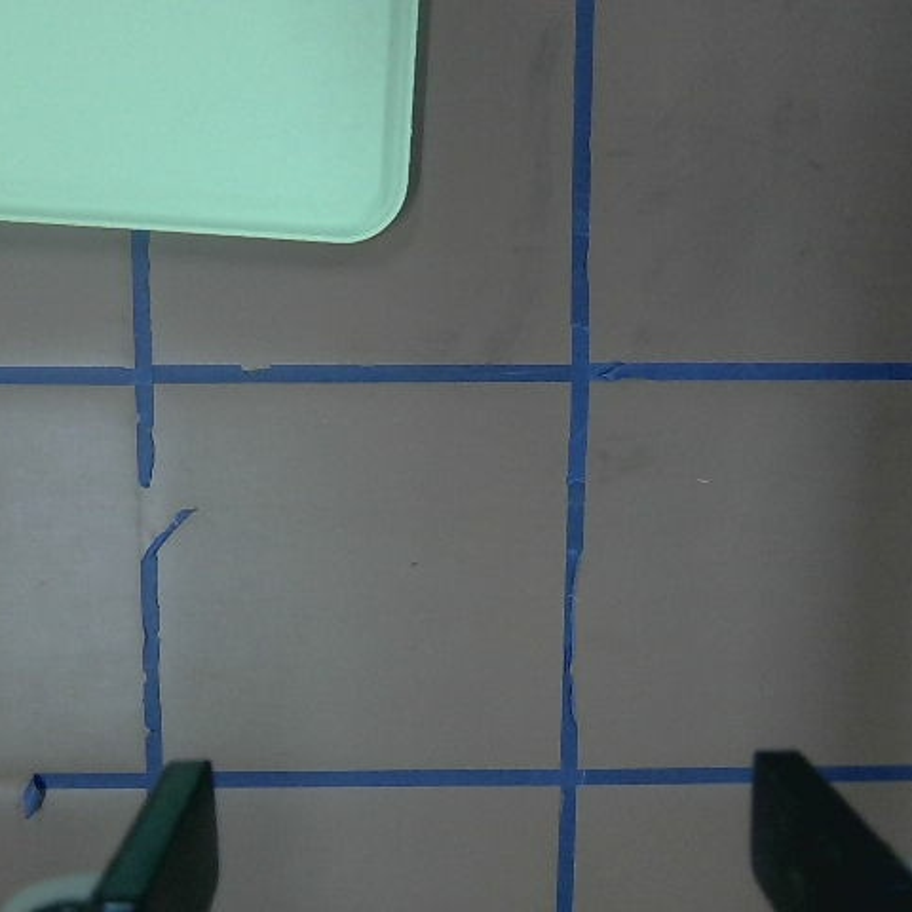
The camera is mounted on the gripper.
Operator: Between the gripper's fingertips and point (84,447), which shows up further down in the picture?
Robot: The gripper's fingertips are further down in the picture.
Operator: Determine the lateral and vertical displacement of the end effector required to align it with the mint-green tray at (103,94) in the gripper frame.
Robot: Move the gripper 17.7 cm to the left and 21.6 cm up.
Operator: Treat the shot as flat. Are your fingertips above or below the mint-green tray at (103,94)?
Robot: The fingertips appear below the mint-green tray at (103,94) in the shot.
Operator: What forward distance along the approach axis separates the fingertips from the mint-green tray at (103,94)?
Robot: Around 32.3 cm to go.
